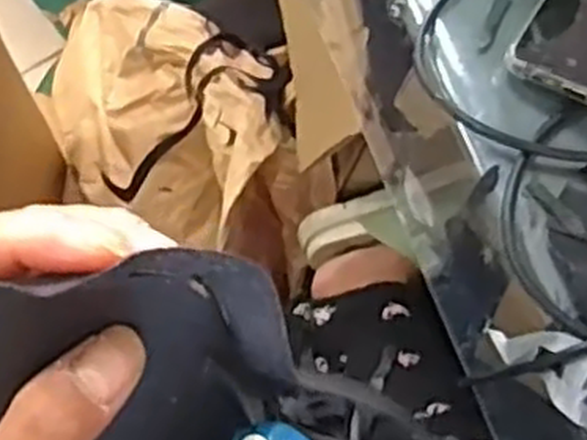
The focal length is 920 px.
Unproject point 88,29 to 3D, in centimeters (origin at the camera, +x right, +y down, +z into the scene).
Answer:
(-28.2, -26.3, 125.0)

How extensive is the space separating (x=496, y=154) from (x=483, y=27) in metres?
0.07

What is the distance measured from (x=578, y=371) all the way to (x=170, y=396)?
233 millimetres

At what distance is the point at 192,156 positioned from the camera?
113.1 cm

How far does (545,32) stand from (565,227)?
9.9 centimetres

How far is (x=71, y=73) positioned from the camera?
129.5cm

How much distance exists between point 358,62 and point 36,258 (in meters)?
0.66

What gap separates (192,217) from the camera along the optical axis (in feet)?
3.87

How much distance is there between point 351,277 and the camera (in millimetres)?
952

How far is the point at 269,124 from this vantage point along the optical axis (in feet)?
3.12

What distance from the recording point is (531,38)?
1.502ft

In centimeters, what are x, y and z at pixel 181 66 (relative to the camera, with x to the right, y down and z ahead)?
(-13.0, -17.8, 105.6)

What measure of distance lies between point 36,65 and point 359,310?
0.75 metres

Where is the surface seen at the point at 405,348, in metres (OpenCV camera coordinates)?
(0.091, 0.103, 0.773)

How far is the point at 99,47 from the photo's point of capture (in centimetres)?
120.2

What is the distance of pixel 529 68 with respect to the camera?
45.3 centimetres

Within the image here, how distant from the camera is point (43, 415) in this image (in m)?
0.21
